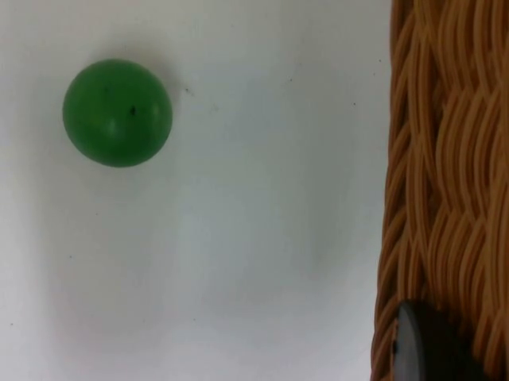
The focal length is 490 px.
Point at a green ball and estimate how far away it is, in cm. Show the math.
Location: (117, 105)
Edges: (63, 113), (171, 113)
Apparent span = 171 - 63 = 108 px
True span ≈ 4.2 cm
Distance = focal length · true span / apparent span = 490 · 4.2 / 108 = 19.1 cm
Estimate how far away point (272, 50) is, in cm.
26.1
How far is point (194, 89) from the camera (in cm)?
24.3
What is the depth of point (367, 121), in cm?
30.3
